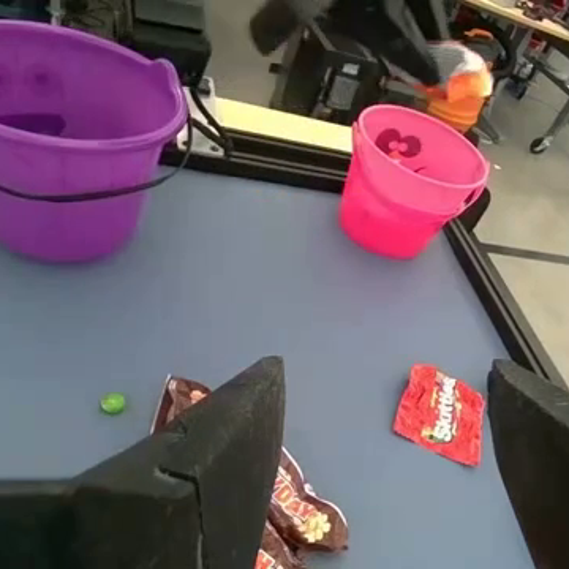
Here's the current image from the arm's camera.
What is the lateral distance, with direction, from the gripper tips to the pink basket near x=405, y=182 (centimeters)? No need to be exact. right 5 cm
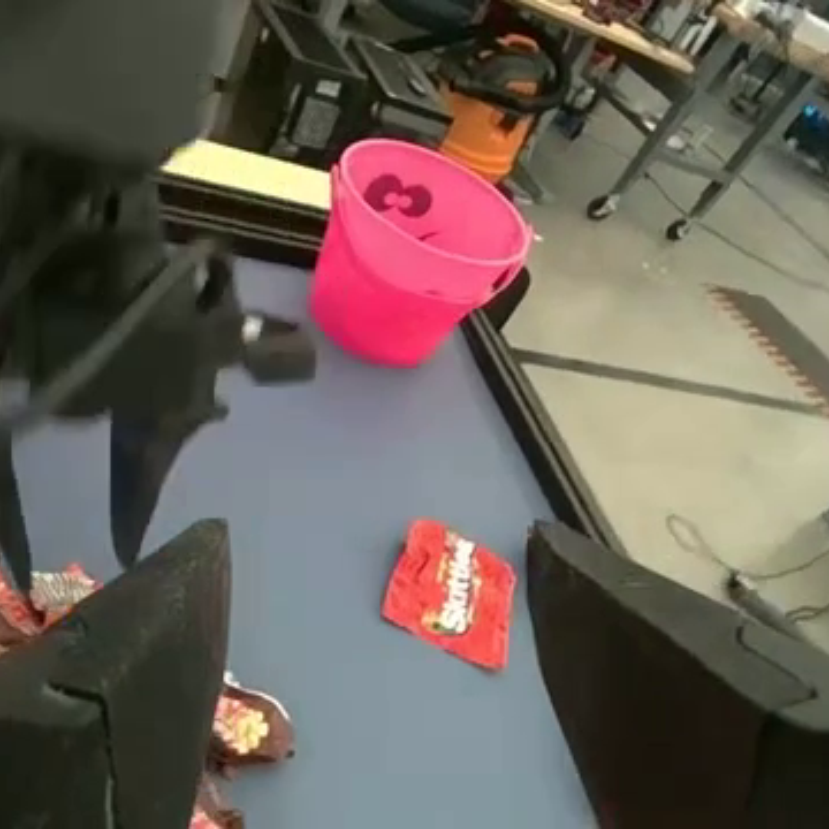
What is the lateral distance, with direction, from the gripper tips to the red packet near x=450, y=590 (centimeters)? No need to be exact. right 7 cm
